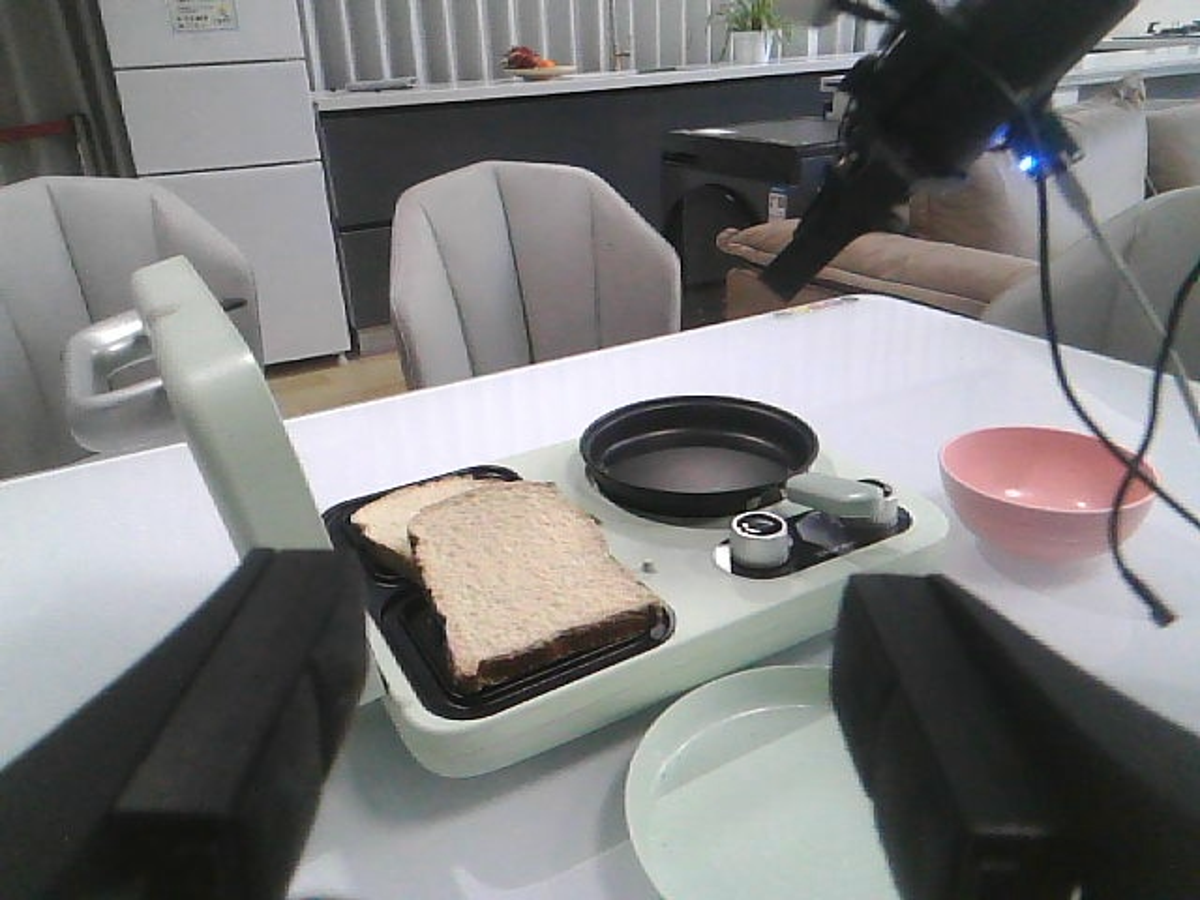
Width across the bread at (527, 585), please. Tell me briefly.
My estimate is 9.9 centimeters.

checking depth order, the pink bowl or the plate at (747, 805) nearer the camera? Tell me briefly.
Should be the plate.

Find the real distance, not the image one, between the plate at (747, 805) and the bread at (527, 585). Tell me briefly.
I get 14.8 centimeters.

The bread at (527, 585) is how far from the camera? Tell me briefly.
I'd say 47.6 centimeters.

